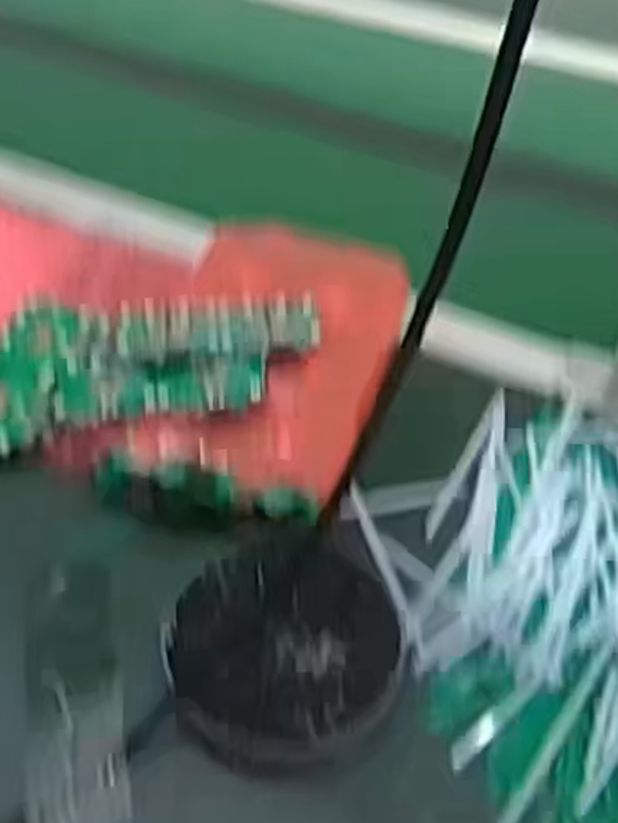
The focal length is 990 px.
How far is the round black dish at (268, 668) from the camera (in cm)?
47.2
